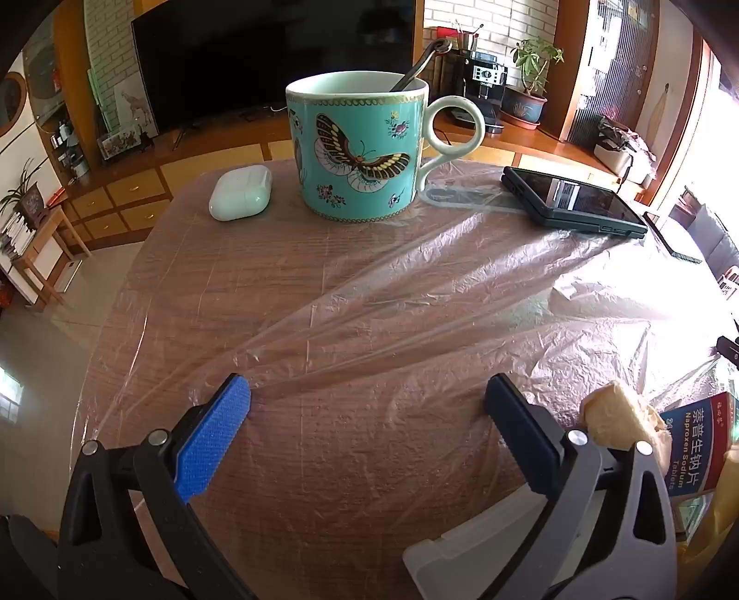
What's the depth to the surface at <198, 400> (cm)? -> 10.6 centimetres
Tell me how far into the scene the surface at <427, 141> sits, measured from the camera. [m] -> 0.145 metres
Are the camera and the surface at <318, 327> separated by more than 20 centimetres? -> No
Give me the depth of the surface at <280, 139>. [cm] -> 91.2 centimetres
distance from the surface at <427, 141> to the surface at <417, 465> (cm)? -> 16.6 centimetres
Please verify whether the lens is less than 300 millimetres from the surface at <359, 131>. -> Yes
